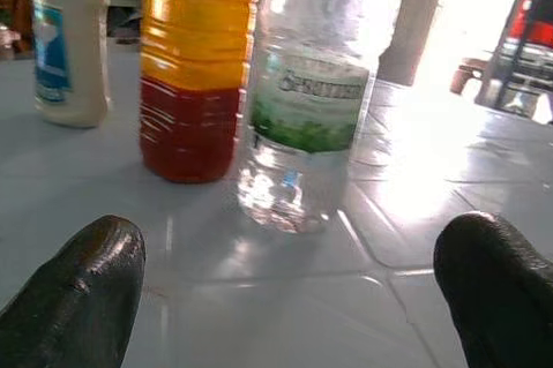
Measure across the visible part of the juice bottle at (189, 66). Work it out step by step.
Physical size ≈ 6.2 cm
Edges: (140, 64), (244, 70)
Apparent size = sqrt((244 - 140)^2 + (70 - 64)^2) = 104 px
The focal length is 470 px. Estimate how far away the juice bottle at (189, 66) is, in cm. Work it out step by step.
Distance from the camera = focal length * physical size / apparent size = 470 * 6.2 / 104 = 28.0 cm
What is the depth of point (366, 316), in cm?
20.6
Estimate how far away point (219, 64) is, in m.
0.263
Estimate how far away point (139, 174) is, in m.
0.297
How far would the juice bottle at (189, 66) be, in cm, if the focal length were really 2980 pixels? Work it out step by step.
Distance from the camera = focal length * physical size / apparent size = 2980 * 6.2 / 104 = 177.7 cm
